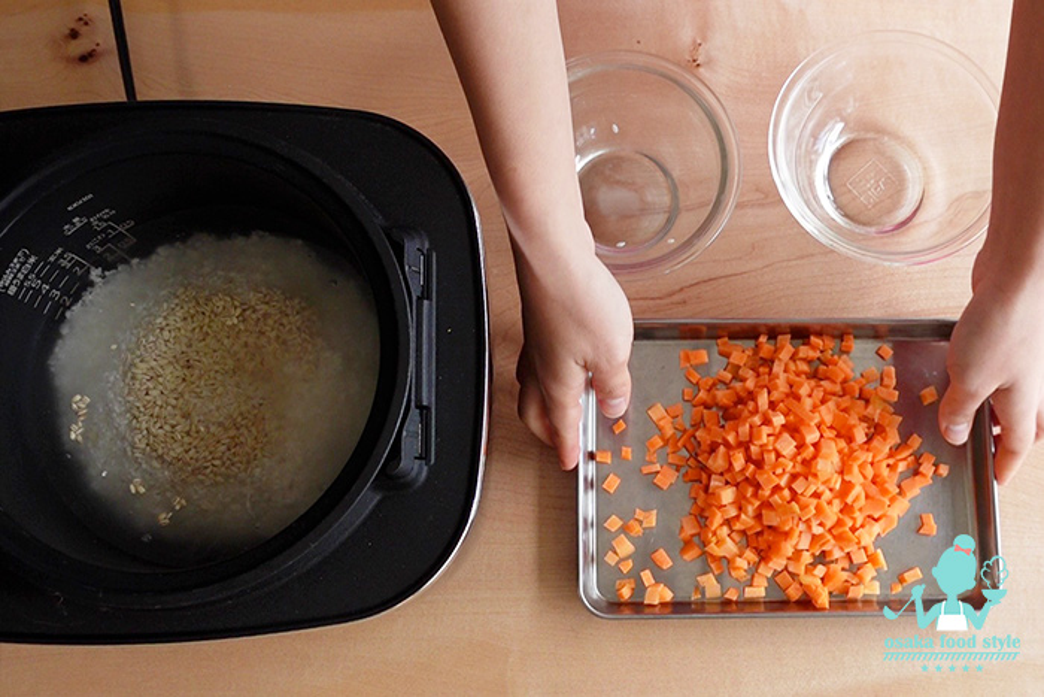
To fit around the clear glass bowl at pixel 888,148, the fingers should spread 12.3 centimetres.
